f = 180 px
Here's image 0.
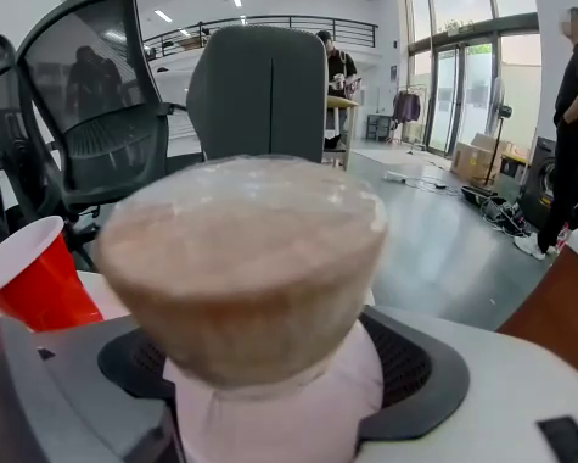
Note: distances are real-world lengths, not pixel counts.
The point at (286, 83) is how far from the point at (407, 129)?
465.6 cm.
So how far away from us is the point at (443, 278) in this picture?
69.7 cm.
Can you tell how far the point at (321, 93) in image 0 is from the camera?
43.9 cm.
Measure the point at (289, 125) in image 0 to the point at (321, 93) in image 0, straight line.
13.5 cm.
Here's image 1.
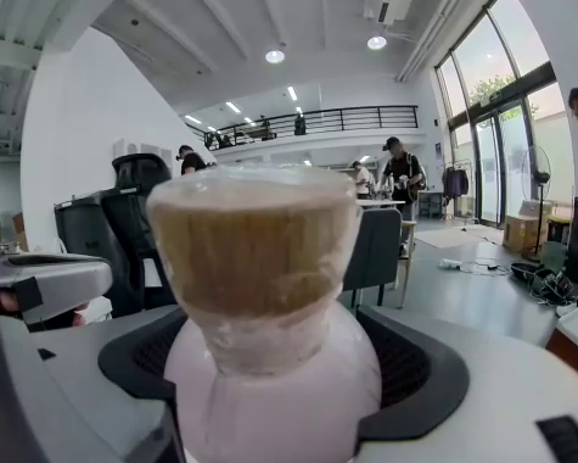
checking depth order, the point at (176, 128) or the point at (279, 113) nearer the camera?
The point at (176, 128).
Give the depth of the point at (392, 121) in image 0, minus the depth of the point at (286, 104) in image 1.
-126.3 cm.
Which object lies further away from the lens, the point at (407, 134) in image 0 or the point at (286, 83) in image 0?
The point at (407, 134) in image 0.
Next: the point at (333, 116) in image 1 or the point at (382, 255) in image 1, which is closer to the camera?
The point at (382, 255) in image 1.
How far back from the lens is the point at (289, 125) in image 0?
48.0 cm.
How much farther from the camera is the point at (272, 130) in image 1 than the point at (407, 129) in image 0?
156.9 cm.
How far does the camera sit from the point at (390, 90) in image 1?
402.9 cm.
